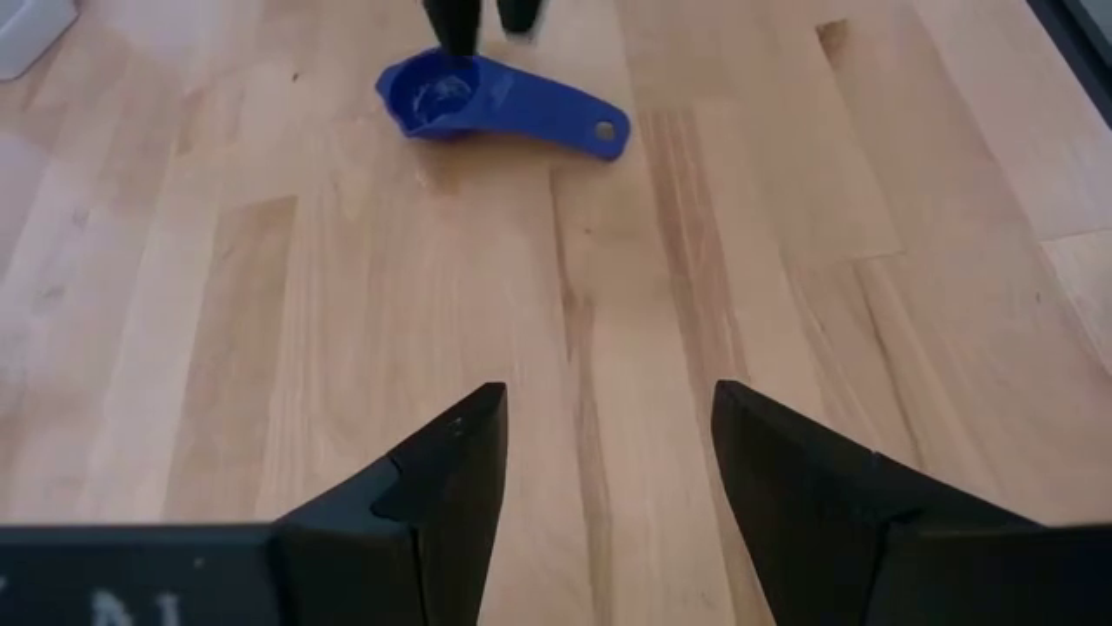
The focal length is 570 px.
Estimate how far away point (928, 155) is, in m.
0.234
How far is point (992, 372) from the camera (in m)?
0.195
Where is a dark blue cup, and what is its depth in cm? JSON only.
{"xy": [492, 105], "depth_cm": 26.7}
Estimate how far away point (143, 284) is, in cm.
29.9
